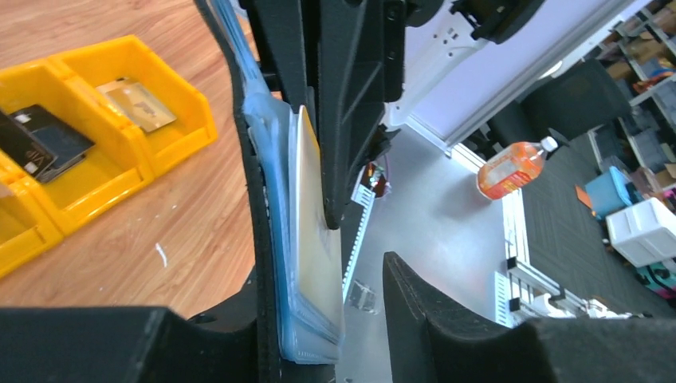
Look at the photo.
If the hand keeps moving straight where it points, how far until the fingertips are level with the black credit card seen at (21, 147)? Roughly 0.200 metres
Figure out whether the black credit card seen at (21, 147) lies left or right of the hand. Left
